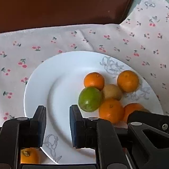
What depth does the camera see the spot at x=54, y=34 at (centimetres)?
34 centimetres

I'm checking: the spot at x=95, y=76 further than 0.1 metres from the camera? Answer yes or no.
yes

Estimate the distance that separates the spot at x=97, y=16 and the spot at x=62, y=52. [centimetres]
13 centimetres

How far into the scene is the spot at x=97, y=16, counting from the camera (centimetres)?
40 centimetres

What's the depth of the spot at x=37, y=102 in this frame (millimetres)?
240 millimetres

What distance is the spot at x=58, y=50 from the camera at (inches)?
13 inches

